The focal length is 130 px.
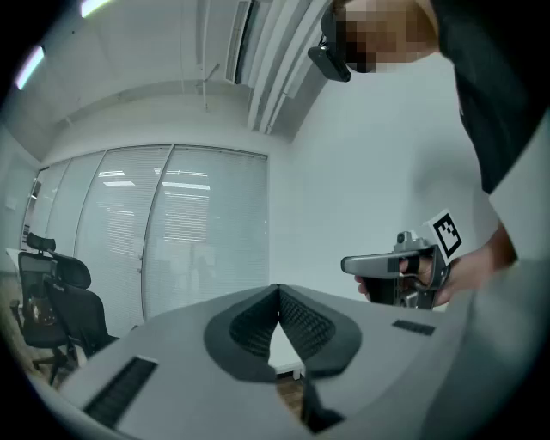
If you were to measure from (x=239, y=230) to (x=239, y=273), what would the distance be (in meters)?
0.367

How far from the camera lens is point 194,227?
984mm

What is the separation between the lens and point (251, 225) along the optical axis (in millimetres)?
1164

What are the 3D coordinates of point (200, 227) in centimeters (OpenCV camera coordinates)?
(-63.6, 6.4, 100.1)

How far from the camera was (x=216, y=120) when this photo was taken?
1.368 metres

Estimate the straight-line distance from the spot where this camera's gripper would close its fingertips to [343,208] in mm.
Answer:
745

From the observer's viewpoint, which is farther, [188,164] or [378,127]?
[188,164]

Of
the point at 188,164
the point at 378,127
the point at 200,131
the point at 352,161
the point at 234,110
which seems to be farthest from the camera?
the point at 234,110

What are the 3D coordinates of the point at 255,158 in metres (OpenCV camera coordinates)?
(-0.236, -0.703, 1.396)

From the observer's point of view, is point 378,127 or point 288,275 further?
point 288,275

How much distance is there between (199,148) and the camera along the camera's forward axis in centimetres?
119.6

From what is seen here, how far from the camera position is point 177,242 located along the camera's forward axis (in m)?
0.898

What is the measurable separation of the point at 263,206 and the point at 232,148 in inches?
29.73

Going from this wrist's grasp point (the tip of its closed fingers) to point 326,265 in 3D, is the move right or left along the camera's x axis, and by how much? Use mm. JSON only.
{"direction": "right", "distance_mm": 324}

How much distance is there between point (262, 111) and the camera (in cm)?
144.1

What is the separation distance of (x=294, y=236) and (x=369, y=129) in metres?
1.029

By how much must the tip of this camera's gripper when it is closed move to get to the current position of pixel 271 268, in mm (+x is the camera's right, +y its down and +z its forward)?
(-45, 372, 974)

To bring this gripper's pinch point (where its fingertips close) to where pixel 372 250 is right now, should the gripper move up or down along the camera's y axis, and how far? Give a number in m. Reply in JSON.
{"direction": "down", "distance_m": 0.091}

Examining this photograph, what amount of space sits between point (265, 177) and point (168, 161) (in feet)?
3.436

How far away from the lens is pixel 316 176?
102.5cm

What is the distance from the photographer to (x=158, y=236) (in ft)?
2.783

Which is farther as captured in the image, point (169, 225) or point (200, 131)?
point (200, 131)

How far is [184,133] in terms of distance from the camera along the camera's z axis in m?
1.173

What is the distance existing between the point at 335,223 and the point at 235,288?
91.0 centimetres

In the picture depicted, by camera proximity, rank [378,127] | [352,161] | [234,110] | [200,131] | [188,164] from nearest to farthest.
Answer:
1. [378,127]
2. [352,161]
3. [188,164]
4. [200,131]
5. [234,110]

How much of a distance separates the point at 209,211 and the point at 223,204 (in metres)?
0.141

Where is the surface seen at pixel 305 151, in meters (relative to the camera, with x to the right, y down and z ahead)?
(0.306, -0.713, 1.247)
